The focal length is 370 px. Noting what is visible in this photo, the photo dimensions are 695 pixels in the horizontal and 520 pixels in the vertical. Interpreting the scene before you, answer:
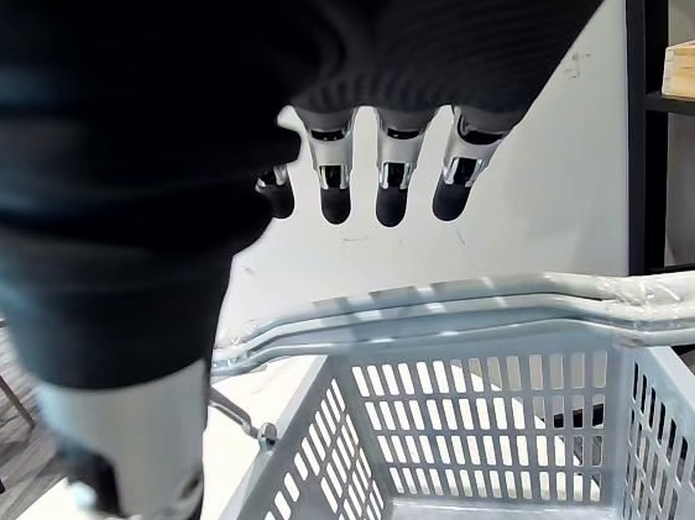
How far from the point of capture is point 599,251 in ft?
2.00

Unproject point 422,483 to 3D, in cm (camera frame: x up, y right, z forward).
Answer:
(-22.0, 7.3, 36.3)

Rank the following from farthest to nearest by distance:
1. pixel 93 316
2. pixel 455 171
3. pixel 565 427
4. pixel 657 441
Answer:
pixel 565 427, pixel 657 441, pixel 455 171, pixel 93 316

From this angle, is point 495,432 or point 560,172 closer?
point 495,432

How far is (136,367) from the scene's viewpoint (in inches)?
2.42

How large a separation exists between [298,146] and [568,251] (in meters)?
0.65

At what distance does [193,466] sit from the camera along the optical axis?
0.08 meters

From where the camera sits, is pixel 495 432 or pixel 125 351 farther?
pixel 495 432

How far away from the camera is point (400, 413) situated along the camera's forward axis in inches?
14.09

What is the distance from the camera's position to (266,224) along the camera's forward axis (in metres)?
0.07

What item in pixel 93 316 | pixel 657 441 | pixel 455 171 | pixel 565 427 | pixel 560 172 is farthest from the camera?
pixel 560 172

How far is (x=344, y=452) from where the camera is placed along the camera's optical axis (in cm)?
32.2

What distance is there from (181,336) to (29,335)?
22 mm

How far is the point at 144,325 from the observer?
5.9 centimetres

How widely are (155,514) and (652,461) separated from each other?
292 millimetres

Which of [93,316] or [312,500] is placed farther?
[312,500]

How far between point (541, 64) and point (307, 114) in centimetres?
7.1

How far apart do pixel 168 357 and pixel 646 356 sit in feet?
0.90

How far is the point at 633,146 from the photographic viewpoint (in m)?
0.56

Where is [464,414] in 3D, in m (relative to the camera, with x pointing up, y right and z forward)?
(-0.141, 0.106, 0.342)

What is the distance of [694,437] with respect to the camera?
0.18m

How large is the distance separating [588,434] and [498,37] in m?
0.34

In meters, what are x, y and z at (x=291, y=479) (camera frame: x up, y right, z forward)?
(-0.152, -0.039, 0.251)
